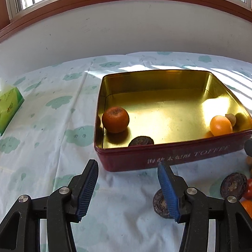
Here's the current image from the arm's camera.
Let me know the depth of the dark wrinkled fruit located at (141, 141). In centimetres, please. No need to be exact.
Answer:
approx. 19 cm
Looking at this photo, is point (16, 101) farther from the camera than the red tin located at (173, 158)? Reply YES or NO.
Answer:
YES
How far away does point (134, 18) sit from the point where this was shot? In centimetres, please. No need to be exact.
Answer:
approx. 48 cm
